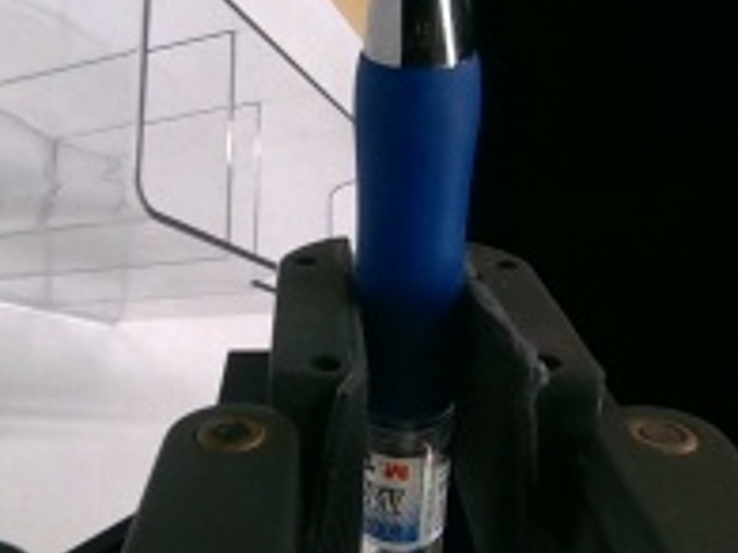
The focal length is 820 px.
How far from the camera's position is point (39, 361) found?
0.882 feet

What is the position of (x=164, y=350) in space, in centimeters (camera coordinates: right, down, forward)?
(-8.4, 3.0, 33.4)

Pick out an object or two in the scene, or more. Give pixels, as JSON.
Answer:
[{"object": "clear divided tray", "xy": [51, 138]}]

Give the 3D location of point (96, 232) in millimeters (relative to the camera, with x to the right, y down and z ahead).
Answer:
(-60, -9, 178)

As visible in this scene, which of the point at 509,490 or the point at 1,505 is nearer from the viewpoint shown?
the point at 509,490

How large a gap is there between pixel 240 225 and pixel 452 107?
6.85 inches

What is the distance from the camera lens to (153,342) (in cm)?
32.7

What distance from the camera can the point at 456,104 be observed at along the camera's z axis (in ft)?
0.297

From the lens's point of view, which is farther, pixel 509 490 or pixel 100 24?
pixel 100 24

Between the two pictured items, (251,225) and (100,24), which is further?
(251,225)

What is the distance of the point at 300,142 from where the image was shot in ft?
0.873

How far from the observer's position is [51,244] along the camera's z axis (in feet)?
0.624

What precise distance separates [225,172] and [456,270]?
159mm

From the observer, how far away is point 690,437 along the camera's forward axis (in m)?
0.074

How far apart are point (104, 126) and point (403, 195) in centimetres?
9.9

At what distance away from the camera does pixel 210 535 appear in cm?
6.0

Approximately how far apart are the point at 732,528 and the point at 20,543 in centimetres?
24.5

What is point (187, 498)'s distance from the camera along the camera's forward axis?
6.3 cm
